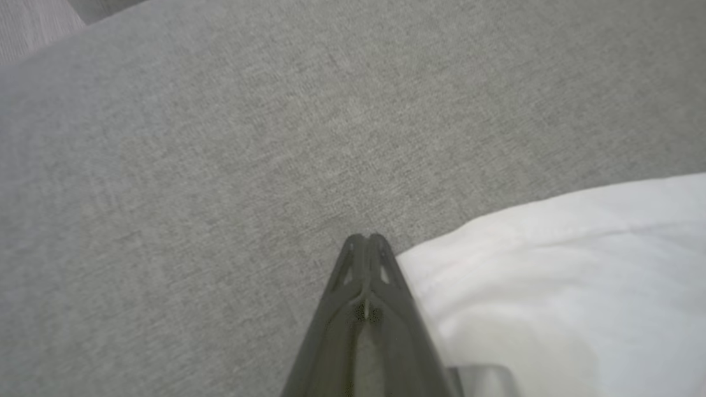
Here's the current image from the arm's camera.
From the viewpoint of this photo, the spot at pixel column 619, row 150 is 10 centimetres away.
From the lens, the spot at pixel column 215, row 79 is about 11 centimetres away.
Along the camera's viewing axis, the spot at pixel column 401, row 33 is 11 centimetres out.
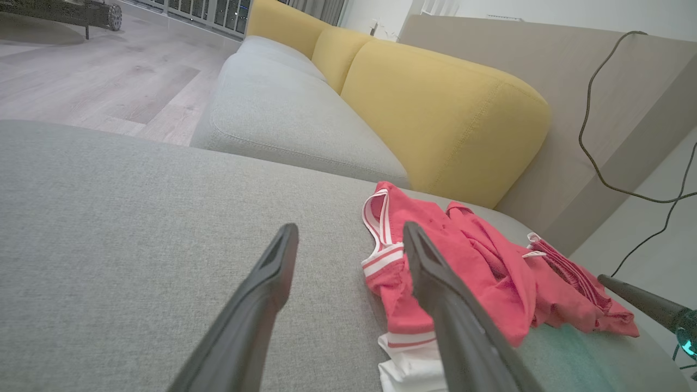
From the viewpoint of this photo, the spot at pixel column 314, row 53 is 248 centimetres away.
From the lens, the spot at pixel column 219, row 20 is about 315 centimetres away.
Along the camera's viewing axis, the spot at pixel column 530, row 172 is 79 centimetres out.
